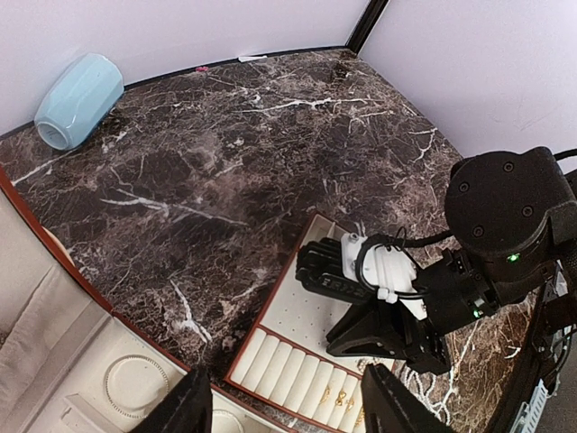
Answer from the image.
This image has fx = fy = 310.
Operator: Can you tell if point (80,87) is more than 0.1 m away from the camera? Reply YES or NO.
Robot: YES
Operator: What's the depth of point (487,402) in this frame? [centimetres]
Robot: 31.3 cm
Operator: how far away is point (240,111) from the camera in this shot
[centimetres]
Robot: 43.8 cm
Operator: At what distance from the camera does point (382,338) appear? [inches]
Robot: 8.3 in
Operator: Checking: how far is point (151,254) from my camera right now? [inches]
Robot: 11.6 in
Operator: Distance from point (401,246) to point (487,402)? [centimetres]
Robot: 33.1 cm
